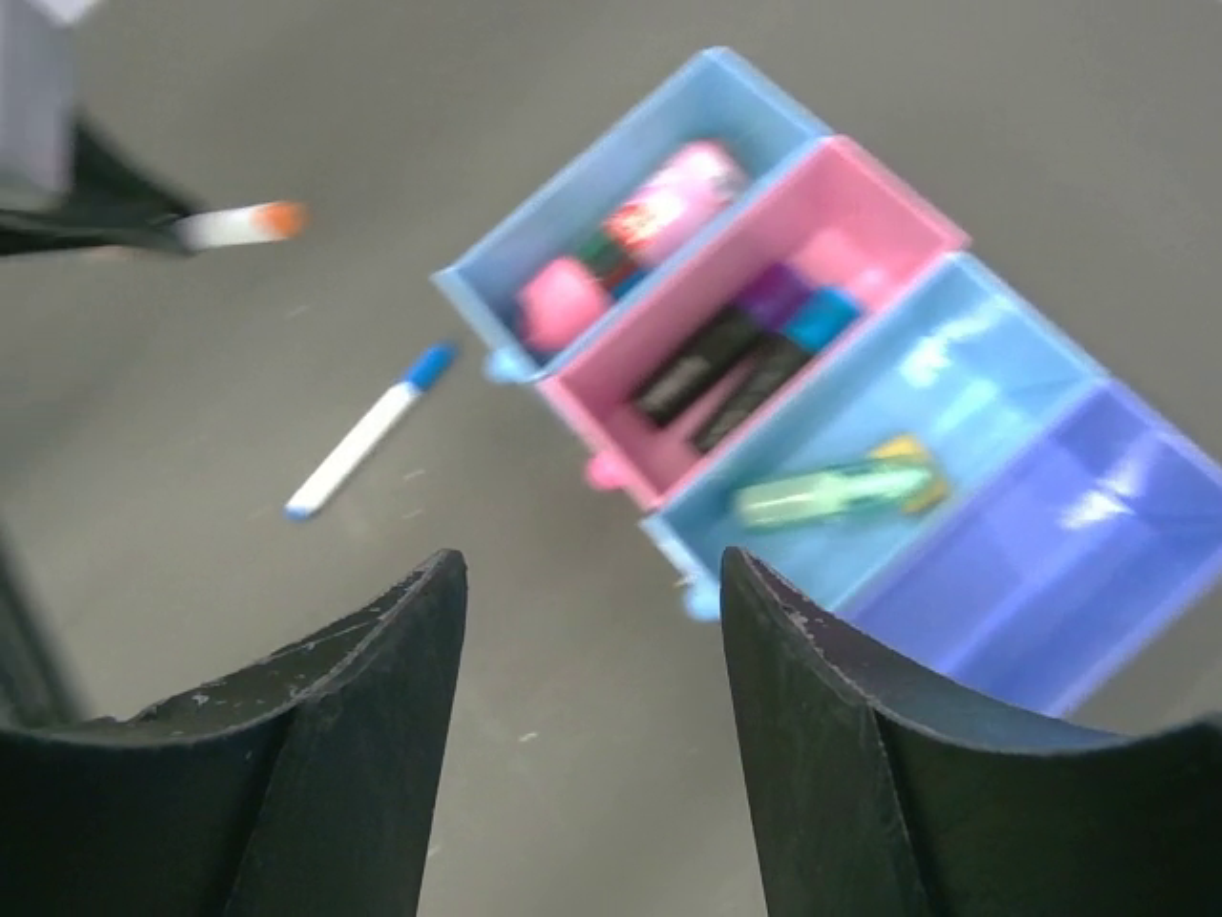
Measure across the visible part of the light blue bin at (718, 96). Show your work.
Real span ≈ 17.2 cm
Opposite edges: (481, 335), (776, 87)
Span in the image = sqrt((776 - 481)^2 + (335 - 87)^2) = 385 px
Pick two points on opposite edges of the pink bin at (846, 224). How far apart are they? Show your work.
Real span ≈ 17.0 cm
Opposite edges: (594, 452), (905, 185)
Span in the image = sqrt((905 - 594)^2 + (452 - 185)^2) = 410 px
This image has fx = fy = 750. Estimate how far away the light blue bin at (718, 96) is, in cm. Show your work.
Distance from the camera = focal length * real span / span in the image = 750 * 17.2 / 385 = 33.5 cm
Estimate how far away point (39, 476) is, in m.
0.455
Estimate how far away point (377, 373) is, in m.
0.423
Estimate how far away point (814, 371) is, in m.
0.299
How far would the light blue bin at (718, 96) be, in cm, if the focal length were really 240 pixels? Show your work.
Distance from the camera = focal length * real span / span in the image = 240 * 17.2 / 385 = 10.7 cm
